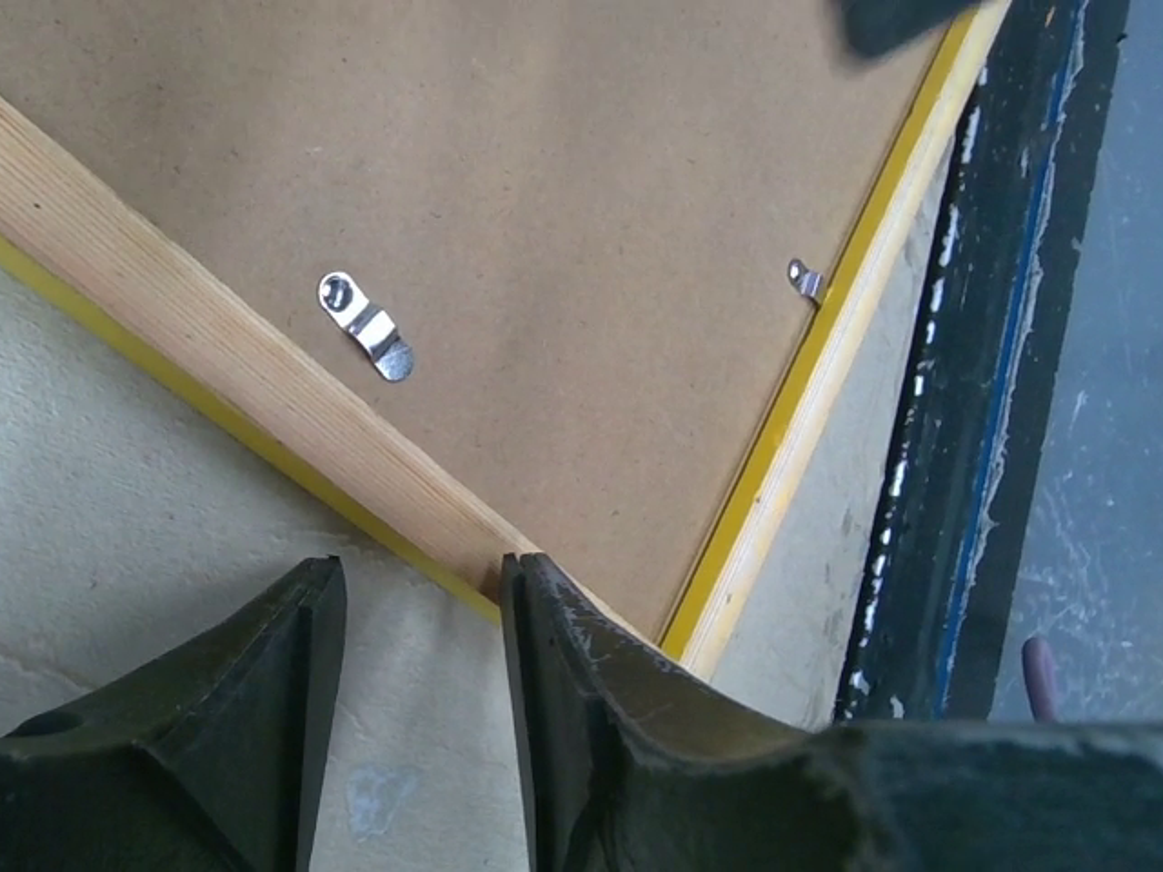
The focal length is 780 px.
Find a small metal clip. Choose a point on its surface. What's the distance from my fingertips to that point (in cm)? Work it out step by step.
Where the fingertips would meet: at (426, 576), depth: about 14.8 cm
Small metal clip: at (351, 309), depth: about 14.2 cm
Ahead = object depth - fingertip depth = 14.2 - 14.8 = -0.6 cm
Right of the fingertips: about -1.3 cm
Down from the fingertips: about -4.9 cm
Distance = sqrt(ahead^2 + right^2 + down^2) = sqrt((-0.6)^2 + (-1.3)^2 + (-4.9)^2) = 5.1 cm
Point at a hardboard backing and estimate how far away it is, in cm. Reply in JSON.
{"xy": [566, 168], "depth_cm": 17.0}
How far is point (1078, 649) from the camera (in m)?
0.391
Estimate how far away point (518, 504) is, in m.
0.168
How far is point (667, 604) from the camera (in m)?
0.199
